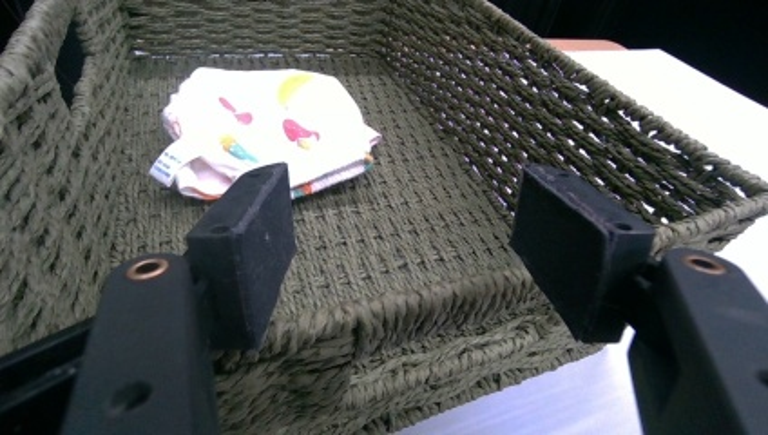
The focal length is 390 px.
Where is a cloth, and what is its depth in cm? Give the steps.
Position in the image: (249, 120)
Edge pixels: (170, 132), (380, 136)
Apparent size = √((380 − 170)² + (136 − 132)²) = 210 px
Physical size ≈ 14.7 cm
Distance = focal length × physical size ÷ apparent size = 390 × 14.7 ÷ 210 = 27.3 cm
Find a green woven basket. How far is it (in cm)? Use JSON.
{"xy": [417, 325], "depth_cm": 10.3}
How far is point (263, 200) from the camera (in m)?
0.09
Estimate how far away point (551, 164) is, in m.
0.25
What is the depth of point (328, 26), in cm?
40.8
